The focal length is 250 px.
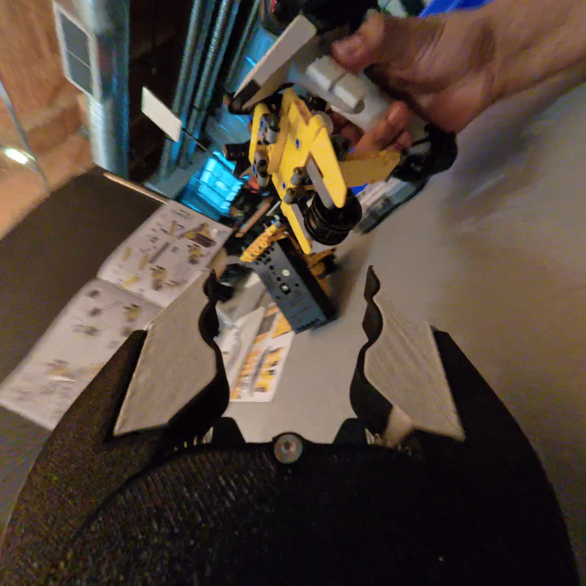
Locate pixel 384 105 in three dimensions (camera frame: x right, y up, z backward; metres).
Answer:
(0.068, 0.140, -0.183)

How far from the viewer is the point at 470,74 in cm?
17.3

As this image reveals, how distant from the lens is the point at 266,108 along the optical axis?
5.80 inches

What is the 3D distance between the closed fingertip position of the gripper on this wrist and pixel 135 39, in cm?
497.2

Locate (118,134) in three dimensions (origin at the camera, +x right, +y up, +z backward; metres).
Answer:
(-2.357, 2.134, -3.316)

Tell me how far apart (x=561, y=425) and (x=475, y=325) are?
0.209 feet

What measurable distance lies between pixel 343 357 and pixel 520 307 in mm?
138

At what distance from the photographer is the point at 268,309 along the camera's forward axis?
48.5 centimetres

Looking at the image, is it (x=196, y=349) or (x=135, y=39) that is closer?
(x=196, y=349)

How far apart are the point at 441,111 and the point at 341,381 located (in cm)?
23.4

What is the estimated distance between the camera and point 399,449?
64mm

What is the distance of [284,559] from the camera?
1.52 inches

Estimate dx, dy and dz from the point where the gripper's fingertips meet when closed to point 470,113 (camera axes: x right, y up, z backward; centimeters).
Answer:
(13.7, 12.3, -3.6)

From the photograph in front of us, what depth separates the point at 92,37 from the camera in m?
2.07

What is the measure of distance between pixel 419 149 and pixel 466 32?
0.220 ft

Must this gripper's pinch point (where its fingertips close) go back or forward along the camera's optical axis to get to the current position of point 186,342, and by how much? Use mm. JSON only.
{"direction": "back", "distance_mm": 70}

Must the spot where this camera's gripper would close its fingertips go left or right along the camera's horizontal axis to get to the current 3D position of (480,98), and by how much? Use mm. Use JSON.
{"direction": "right", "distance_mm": 139}

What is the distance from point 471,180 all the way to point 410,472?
282mm

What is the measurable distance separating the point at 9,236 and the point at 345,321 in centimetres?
51.1

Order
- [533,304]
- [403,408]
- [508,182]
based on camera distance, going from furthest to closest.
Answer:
[508,182] → [533,304] → [403,408]

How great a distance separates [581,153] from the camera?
167mm

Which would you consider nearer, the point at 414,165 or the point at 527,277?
the point at 527,277

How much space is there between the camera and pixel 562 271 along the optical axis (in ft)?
0.46

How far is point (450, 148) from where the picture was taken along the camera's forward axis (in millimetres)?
199

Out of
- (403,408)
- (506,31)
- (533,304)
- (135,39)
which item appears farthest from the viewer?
(135,39)

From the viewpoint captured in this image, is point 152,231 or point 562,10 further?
point 152,231

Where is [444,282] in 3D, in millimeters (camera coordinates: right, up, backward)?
(122, 8, -198)
